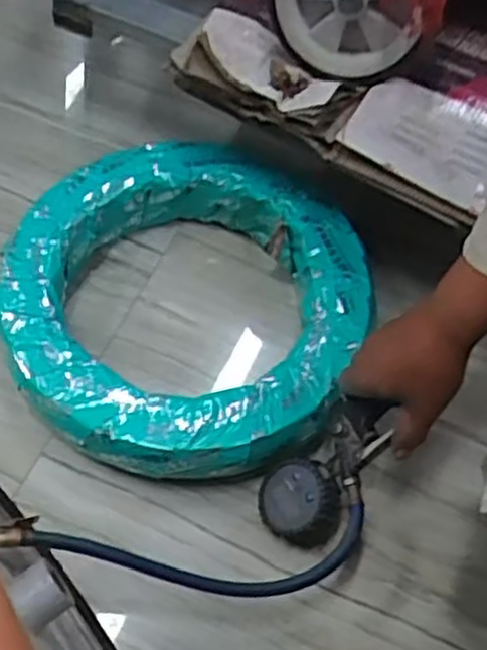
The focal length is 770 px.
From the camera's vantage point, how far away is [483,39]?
0.778 metres

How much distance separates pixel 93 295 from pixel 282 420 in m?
0.272

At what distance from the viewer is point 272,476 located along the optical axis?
0.686 metres

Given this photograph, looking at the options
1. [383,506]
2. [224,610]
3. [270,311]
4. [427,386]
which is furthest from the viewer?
[270,311]

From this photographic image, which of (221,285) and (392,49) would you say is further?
(221,285)

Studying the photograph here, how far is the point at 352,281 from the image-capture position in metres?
0.766

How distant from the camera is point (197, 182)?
0.840 m

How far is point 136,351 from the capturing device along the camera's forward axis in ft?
2.609

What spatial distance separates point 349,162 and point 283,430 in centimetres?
25.1

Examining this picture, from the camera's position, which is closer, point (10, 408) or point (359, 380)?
point (359, 380)

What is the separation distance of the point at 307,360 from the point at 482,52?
0.331 meters

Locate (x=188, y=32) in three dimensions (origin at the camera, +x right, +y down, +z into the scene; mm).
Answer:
(-57, -291, 805)

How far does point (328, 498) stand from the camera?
65.6cm

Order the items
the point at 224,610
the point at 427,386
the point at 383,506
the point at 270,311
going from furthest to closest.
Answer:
the point at 270,311
the point at 383,506
the point at 224,610
the point at 427,386

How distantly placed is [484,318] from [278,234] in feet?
1.003

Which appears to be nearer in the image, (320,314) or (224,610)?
(224,610)

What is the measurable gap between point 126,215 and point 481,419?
422mm

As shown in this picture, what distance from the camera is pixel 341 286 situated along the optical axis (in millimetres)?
765

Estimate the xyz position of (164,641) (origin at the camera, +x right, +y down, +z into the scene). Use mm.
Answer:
(-67, 271, 636)

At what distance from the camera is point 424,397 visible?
1.946ft

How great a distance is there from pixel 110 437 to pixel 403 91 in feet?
1.352

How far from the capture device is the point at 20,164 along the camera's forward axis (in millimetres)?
913

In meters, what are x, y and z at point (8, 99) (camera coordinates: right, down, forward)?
(-0.294, -0.281, 0.974)
